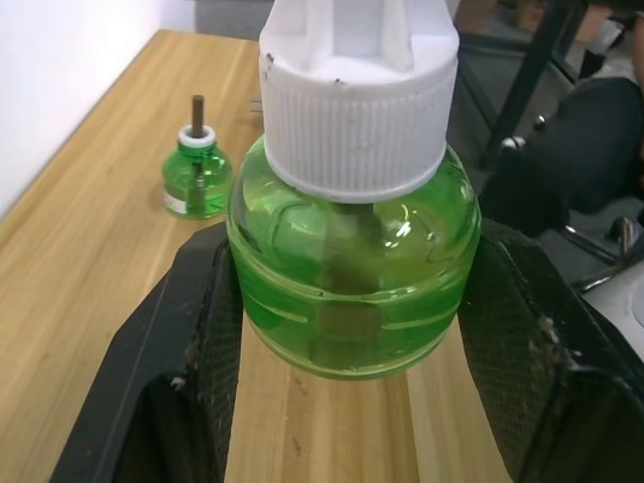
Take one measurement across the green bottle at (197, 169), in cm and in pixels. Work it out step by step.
Physical size ~ 7.6 cm
Opposite edges: (197, 96), (197, 218)
Size in the image = 218 - 96 = 122 px
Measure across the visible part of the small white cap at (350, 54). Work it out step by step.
Physical size ~ 2.5 cm
Opposite edges: (261, 54), (456, 54)
Size in the image = 456 - 261 = 195 px
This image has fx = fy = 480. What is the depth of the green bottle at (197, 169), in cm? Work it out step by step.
Distance from the camera = focal length * physical size / size in the image = 480 * 7.6 / 122 = 29.9 cm
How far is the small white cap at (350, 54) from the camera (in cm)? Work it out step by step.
Distance from the camera = focal length * physical size / size in the image = 480 * 2.5 / 195 = 6.2 cm
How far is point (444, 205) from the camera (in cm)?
7.1
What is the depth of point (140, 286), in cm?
25.1
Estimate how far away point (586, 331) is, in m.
0.061
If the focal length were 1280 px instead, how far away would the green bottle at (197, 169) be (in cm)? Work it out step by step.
Distance from the camera = focal length * physical size / size in the image = 1280 * 7.6 / 122 = 79.7 cm
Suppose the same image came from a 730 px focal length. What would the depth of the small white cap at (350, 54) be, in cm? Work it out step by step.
Distance from the camera = focal length * physical size / size in the image = 730 * 2.5 / 195 = 9.4 cm
